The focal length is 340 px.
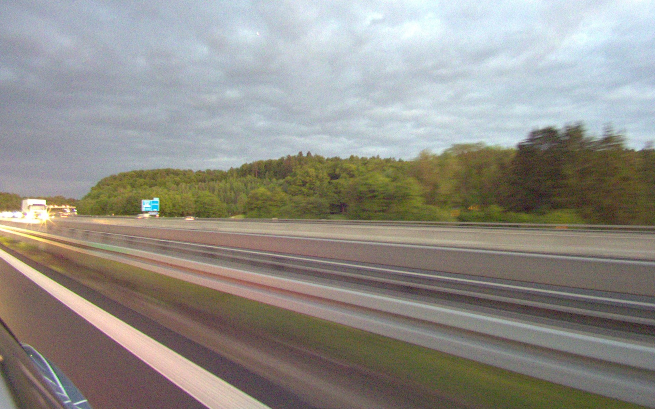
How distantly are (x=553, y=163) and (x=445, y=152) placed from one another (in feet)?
66.1

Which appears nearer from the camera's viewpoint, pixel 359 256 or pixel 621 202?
pixel 359 256

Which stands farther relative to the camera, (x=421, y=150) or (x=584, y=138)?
(x=421, y=150)

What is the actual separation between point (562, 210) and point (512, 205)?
15.7 m

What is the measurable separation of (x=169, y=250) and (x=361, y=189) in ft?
173

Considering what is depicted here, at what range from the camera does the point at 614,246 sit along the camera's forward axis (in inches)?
545

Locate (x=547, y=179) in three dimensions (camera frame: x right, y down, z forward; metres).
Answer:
(42.81, -4.41, 64.68)

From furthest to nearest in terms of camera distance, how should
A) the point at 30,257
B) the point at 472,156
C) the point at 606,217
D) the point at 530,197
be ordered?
the point at 472,156 > the point at 530,197 > the point at 606,217 > the point at 30,257

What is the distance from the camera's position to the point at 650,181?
61006 millimetres

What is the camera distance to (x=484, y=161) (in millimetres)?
74286

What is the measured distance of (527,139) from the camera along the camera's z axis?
71847 millimetres

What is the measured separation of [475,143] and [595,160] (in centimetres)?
2394

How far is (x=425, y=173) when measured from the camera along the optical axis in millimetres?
70268

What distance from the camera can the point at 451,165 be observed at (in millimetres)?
70533

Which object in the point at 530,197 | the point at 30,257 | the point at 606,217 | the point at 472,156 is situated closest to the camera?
the point at 30,257

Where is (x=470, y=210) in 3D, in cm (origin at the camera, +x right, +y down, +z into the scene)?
(3418, 171, 7855)

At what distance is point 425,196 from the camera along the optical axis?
7152 centimetres

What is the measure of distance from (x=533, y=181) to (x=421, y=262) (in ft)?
218

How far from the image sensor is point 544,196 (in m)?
65.5

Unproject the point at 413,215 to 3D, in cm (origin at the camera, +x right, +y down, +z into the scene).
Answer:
(1531, 201, 5712)

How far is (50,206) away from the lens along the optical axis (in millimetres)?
52527

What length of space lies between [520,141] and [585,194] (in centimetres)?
1944
